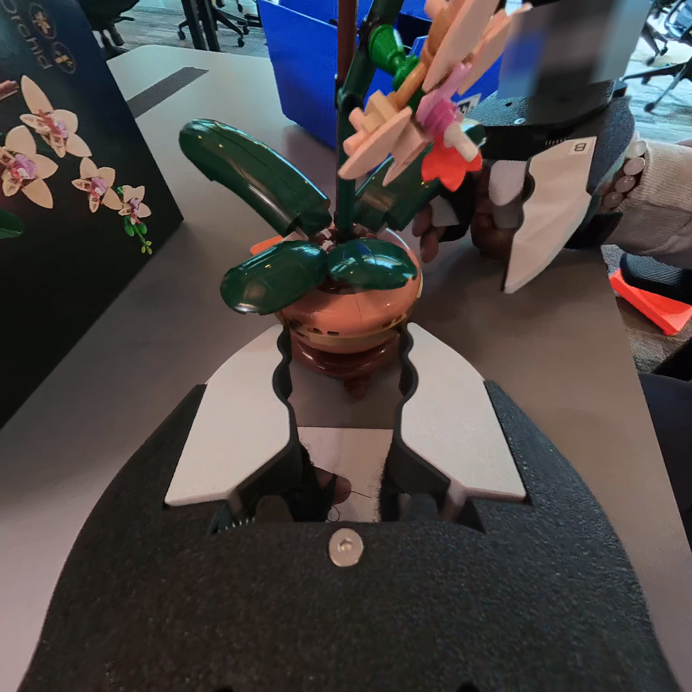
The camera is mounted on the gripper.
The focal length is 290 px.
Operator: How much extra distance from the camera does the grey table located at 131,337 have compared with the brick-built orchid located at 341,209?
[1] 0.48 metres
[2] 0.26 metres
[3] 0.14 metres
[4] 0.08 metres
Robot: 4
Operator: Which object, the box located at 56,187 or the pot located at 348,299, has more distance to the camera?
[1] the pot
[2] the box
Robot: 2
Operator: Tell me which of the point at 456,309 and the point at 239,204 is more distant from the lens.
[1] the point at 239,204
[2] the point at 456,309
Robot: 1
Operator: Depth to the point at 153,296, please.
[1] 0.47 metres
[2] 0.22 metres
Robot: 2
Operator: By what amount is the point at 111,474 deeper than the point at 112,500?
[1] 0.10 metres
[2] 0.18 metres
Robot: 1
